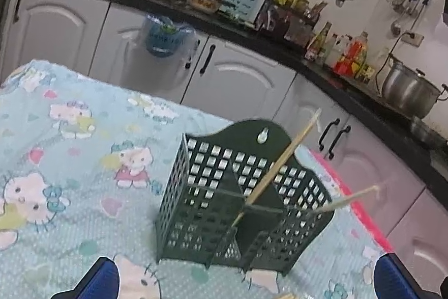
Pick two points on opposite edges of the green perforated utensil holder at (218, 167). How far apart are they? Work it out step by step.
True size ≈ 17.1 cm
Edge pixels: (239, 267), (253, 119)
Apparent size = √((253 - 239)² + (267 - 119)²) = 149 px
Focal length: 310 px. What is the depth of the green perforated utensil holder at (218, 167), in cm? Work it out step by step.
Depth = focal length × true size / apparent size = 310 × 17.1 / 149 = 35.6 cm
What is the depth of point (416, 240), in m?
0.623
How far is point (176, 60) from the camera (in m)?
1.145
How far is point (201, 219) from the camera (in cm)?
30.5
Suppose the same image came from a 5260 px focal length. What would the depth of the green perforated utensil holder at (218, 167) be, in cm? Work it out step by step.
Depth = focal length × true size / apparent size = 5260 × 17.1 / 149 = 603.7 cm
